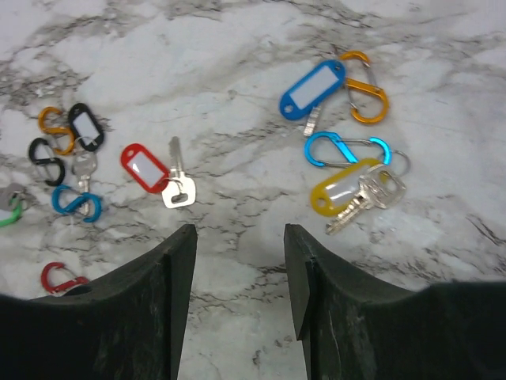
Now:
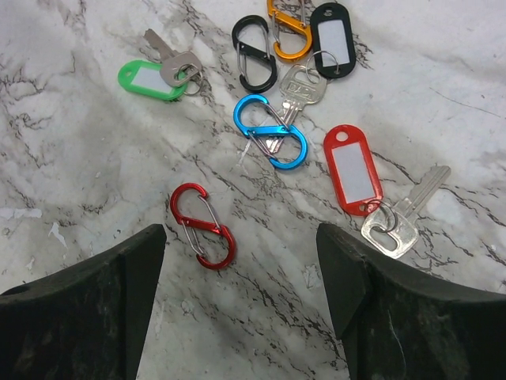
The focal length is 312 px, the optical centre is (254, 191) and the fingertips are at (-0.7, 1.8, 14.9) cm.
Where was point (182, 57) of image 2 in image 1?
[7, 190]
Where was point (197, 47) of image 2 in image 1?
[15, 176]
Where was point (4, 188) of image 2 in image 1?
out of view
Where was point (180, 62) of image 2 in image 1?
[8, 194]
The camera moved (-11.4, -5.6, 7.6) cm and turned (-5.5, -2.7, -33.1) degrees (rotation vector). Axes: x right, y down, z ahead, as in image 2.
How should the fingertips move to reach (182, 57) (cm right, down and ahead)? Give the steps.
Same point in image 1: (7, 190)
Lens distortion: small
Corrected for the turn = (7, 190) rotated by (5.5, 2.7, 33.1) degrees = (72, 32)
Disparity in x = 72 − 182 = -110 px
Pixels from centre = 72 − 254 = -182 px
Depth = (focal length × move right − pixels from centre × move ahead) ÷ disparity = (312 × (-11.4) − (-182) × 7.6) ÷ (-110) = (-3556.8 − (-1383.2)) ÷ (-110) = -2173.6 ÷ (-110) = 19.8 cm
Right of the camera = (x − centre x) × depth ÷ focal length = (182 − 254) × 19.8 ÷ 312 = -4.6 cm
Down from the camera = (y − centre y) × depth ÷ focal length = (57 − 191) × 19.8 ÷ 312 = -8.5 cm
Offset = (right, down, depth) − fingertips = (-4.6, -8.5, 19.8) − (-0.7, 1.8, 14.9) = (-3.9, -10.3, 4.9) cm
Between the fingers? no
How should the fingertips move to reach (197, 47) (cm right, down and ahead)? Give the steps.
Same point in image 1: (15, 176)
Lens distortion: small
Corrected for the turn = (15, 176) rotated by (5.5, 2.7, 33.1) degrees = (85, 24)
Disparity in x = 85 − 197 = -112 px
Pixels from centre = 85 − 254 = -169 px
Depth = (focal length × move right − pixels from centre × move ahead) ÷ disparity = (312 × (-11.4) − (-169) × 7.6) ÷ (-112) = (-3556.8 − (-1284.4)) ÷ (-112) = -2272.4 ÷ (-112) = 20.3 cm
Right of the camera = (x − centre x) × depth ÷ focal length = (197 − 254) × 20.3 ÷ 312 = -3.7 cm
Down from the camera = (y − centre y) × depth ÷ focal length = (47 − 191) × 20.3 ÷ 312 = -9.4 cm
Offset = (right, down, depth) − fingertips = (-3.7, -9.4, 20.3) − (-0.7, 1.8, 14.9) = (-3.0, -11.2, 5.4) cm
Between the fingers? no
